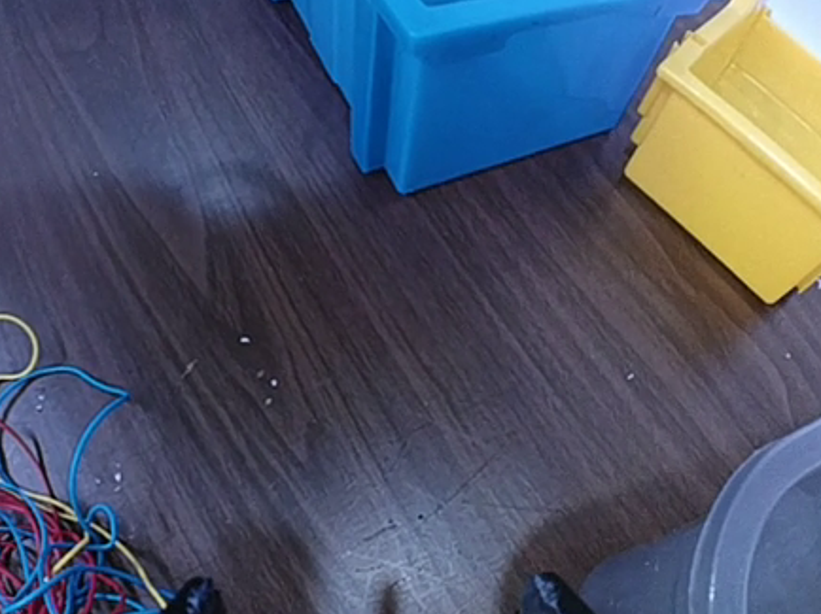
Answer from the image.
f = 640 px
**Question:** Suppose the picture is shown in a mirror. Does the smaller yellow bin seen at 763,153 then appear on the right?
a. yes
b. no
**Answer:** b

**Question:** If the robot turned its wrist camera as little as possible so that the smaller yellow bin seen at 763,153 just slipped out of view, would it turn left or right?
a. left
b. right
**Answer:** a

